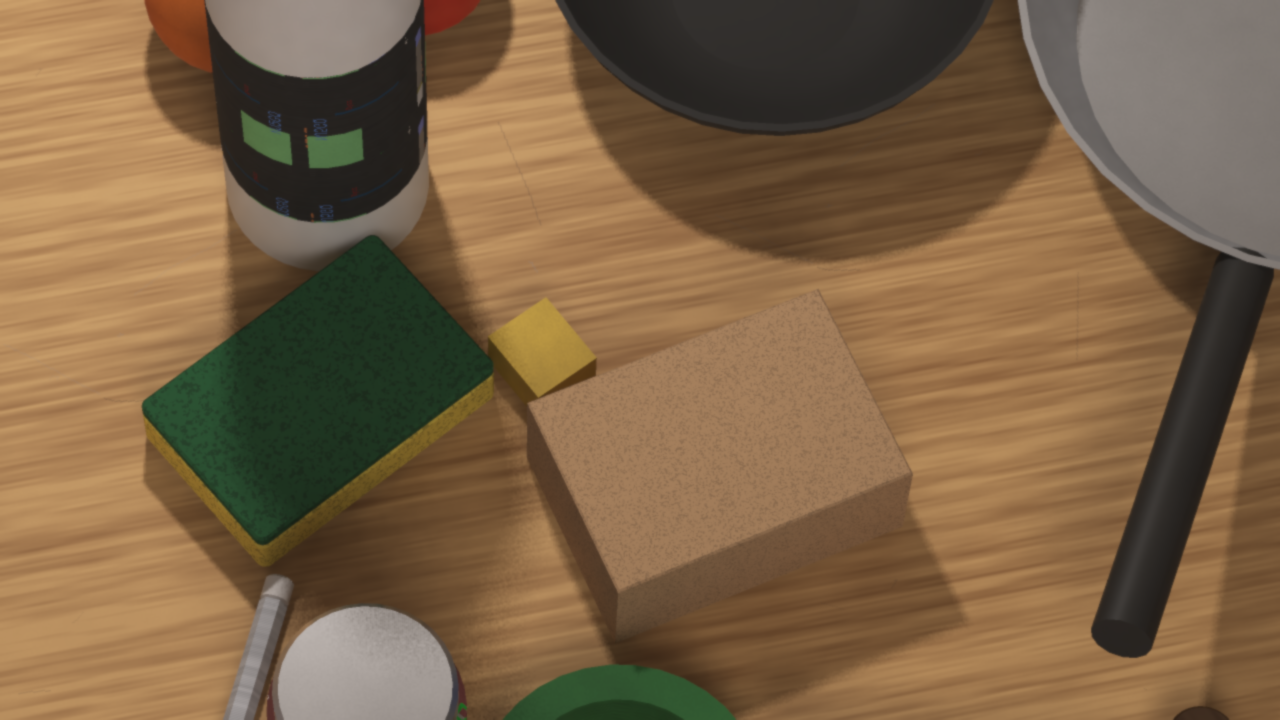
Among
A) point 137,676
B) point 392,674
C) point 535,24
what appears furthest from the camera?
point 535,24

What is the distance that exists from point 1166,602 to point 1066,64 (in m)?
0.242

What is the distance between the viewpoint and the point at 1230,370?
5.504 feet

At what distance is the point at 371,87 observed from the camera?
162.5cm

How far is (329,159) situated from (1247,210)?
35.2cm

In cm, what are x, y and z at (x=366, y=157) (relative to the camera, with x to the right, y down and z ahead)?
(-9.7, -7.2, 166.8)

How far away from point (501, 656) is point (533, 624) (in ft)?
0.055

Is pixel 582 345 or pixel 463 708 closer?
pixel 463 708

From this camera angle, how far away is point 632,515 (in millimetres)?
1650

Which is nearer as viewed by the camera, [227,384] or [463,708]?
[463,708]

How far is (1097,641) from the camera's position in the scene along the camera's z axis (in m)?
1.624

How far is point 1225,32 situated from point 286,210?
370 mm

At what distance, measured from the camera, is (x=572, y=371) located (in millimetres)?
1705

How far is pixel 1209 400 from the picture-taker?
5.469ft

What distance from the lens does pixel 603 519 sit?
164.9cm

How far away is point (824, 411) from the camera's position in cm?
166.9

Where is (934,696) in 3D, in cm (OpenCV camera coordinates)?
(10.5, 12.0, 167.7)
